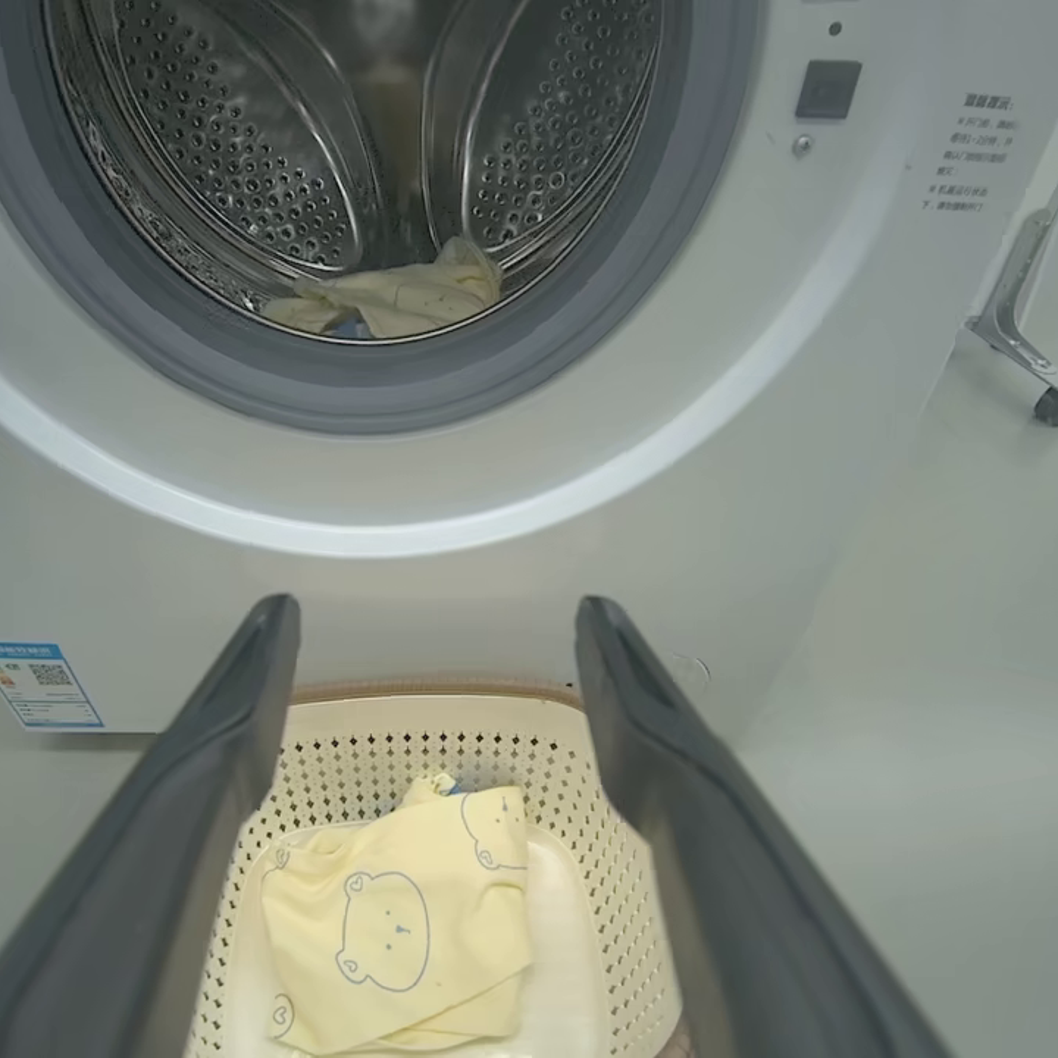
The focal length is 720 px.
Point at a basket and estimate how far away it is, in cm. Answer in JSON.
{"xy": [362, 744], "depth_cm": 50.2}
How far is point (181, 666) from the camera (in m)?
0.522
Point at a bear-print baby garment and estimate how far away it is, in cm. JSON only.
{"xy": [396, 916], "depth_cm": 47.7}
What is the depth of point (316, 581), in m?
0.460
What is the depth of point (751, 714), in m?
0.559
